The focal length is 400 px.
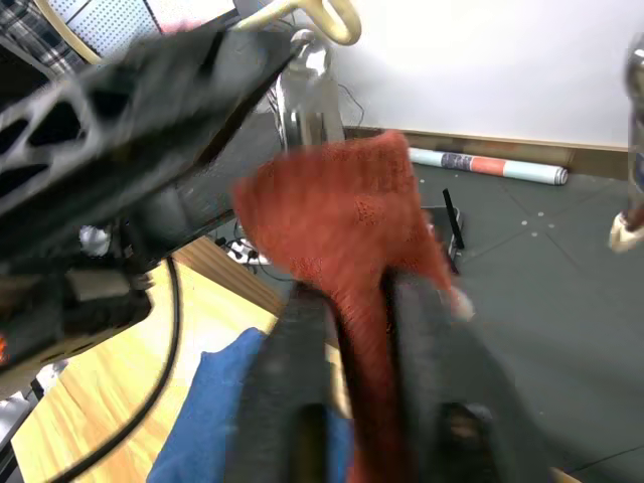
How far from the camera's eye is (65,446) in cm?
42.5

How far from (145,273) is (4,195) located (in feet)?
0.172

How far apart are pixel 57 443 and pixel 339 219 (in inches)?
20.42

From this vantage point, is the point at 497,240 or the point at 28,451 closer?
the point at 28,451

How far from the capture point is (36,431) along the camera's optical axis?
47.2cm

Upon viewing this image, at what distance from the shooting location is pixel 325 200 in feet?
0.273

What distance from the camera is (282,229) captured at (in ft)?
0.275

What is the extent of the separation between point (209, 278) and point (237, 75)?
0.459 metres

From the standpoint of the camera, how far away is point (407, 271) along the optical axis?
0.083 metres

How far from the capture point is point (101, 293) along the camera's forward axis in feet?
0.322

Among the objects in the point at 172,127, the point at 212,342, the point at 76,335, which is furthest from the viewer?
the point at 212,342

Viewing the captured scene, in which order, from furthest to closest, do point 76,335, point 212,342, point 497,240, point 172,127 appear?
point 497,240 > point 212,342 > point 76,335 > point 172,127

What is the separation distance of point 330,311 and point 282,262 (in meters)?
0.018

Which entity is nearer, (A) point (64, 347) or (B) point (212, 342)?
(A) point (64, 347)

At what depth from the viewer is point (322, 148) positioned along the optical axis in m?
0.090

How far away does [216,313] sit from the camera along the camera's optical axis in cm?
41.9

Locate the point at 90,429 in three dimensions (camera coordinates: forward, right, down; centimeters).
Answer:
(41.7, -25.0, 20.2)

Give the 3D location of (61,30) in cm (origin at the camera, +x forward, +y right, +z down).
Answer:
(15.8, -10.7, -8.6)

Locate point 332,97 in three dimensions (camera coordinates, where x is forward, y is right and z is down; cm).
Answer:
(10.3, 0.3, -3.8)

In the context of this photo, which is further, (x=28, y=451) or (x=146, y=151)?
(x=28, y=451)

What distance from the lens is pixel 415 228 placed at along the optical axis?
0.295 feet

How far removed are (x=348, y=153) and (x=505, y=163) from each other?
110.1 cm
